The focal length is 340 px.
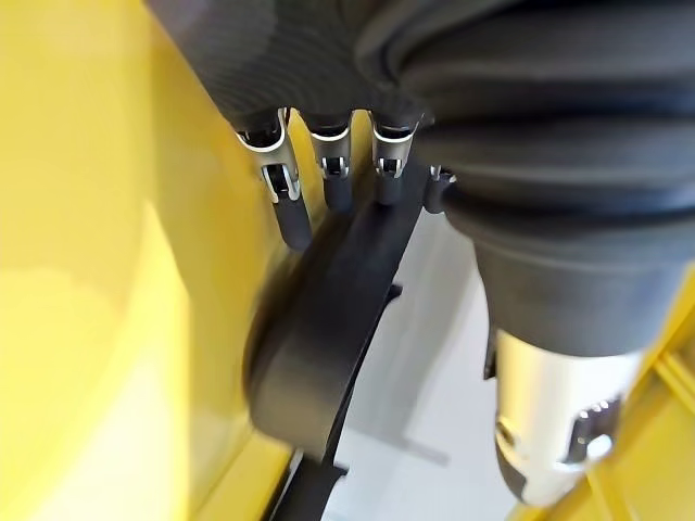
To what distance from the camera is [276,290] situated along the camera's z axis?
17.7 cm

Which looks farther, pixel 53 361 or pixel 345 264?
pixel 345 264

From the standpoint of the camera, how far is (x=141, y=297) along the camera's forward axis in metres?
0.10

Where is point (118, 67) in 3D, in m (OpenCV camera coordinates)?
(-0.049, -0.044, 0.071)

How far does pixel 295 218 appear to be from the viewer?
5.46 inches

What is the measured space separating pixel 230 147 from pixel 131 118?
0.04 meters

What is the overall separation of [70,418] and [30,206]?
57mm

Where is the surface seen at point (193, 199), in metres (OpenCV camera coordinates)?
(-0.049, -0.025, 0.103)

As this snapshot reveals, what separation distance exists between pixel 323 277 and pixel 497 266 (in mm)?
118

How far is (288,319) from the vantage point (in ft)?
0.55

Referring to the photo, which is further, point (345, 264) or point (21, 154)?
point (345, 264)

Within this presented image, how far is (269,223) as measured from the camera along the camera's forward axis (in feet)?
0.49

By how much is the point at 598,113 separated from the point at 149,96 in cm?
8.9

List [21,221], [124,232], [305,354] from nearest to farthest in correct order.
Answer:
[21,221], [124,232], [305,354]

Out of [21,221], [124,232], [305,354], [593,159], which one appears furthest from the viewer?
[305,354]

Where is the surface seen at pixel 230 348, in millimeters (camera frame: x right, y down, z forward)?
(-56, 31, 155)

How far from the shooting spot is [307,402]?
162 millimetres

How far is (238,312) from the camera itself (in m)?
0.15

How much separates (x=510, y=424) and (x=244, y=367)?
0.436 feet

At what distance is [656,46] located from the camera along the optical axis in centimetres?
3.6

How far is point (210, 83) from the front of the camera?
0.08 meters

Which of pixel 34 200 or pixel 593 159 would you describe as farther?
pixel 34 200

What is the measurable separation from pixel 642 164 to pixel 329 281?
0.14m
